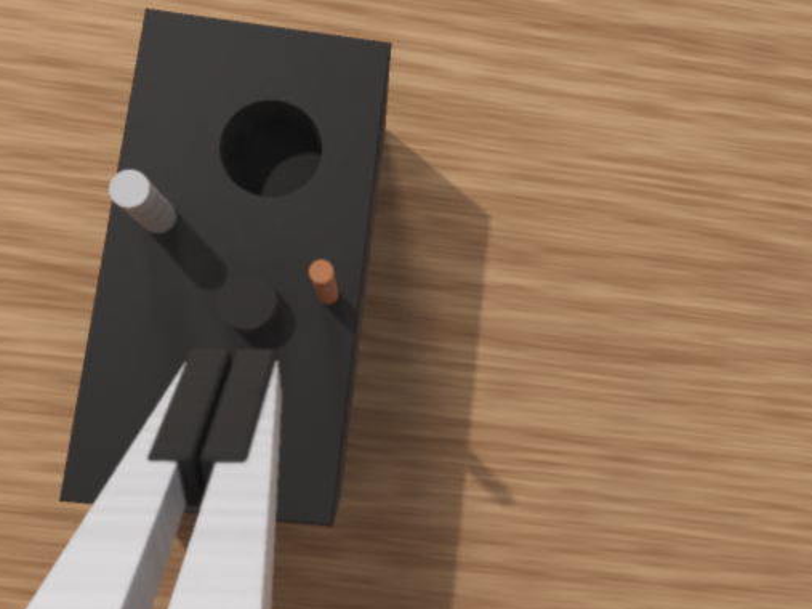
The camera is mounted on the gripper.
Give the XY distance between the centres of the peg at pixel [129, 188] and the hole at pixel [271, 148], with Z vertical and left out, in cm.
3.0 centimetres
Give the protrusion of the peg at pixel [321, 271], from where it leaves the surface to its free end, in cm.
3.1 centimetres
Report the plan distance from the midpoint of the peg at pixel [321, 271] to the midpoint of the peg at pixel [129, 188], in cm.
4.3 centimetres
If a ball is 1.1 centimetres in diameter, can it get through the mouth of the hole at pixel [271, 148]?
Yes
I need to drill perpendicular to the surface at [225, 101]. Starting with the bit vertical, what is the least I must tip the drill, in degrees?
0 degrees
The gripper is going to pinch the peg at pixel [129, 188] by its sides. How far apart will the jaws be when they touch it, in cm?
0.8 centimetres
